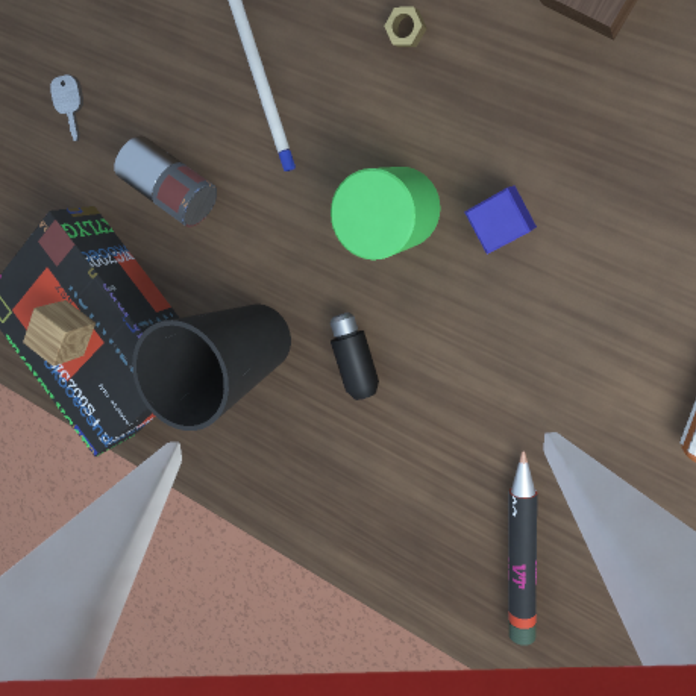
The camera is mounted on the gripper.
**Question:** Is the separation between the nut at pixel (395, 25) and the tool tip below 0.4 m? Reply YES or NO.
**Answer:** YES

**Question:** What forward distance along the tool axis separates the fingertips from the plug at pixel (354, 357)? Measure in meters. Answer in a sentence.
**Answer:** The remaining forward travel before the fingers are even with the plug at pixel (354, 357) is 0.262 m.

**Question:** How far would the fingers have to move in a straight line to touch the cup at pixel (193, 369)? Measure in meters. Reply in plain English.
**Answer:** Distance from the fingertips to the cup at pixel (193, 369): 0.311 m.

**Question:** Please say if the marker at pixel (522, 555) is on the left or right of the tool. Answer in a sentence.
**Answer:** Horizontally, the marker at pixel (522, 555) is offset from the gripper to the right.

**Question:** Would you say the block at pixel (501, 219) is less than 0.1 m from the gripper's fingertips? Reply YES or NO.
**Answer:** NO

